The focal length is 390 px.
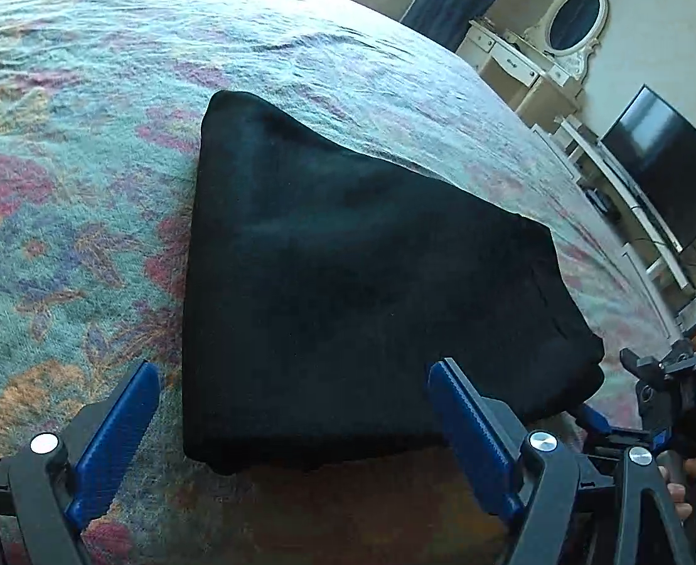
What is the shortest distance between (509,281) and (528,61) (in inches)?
99.99

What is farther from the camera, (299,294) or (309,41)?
(309,41)

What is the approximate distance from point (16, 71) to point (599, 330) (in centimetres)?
75.3

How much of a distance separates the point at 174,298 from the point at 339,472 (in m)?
0.12

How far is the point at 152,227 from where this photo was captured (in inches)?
7.79

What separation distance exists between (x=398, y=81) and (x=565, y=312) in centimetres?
57.7

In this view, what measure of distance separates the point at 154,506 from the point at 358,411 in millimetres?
91

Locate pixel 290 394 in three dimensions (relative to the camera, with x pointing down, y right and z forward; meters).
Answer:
(0.041, -0.020, 0.135)

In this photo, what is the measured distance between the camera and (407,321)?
200 mm

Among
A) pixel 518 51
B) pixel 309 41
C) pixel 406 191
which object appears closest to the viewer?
pixel 406 191

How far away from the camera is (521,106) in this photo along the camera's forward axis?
2107 mm

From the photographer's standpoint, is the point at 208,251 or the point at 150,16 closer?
the point at 208,251

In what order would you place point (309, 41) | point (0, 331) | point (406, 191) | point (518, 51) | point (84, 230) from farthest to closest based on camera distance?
point (518, 51) → point (309, 41) → point (406, 191) → point (84, 230) → point (0, 331)

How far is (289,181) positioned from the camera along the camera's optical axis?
0.737ft

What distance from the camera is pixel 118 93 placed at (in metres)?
0.26

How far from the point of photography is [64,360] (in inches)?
5.09

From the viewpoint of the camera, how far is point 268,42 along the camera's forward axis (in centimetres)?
49.5

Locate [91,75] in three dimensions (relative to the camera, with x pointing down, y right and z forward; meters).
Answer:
(-0.194, -0.233, 0.260)

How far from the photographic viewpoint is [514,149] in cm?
81.4

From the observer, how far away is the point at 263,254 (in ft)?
0.57

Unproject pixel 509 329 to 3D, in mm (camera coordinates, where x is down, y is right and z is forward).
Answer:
(32, 110, 242)

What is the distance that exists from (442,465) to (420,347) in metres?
0.07

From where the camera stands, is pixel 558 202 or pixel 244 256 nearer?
pixel 244 256
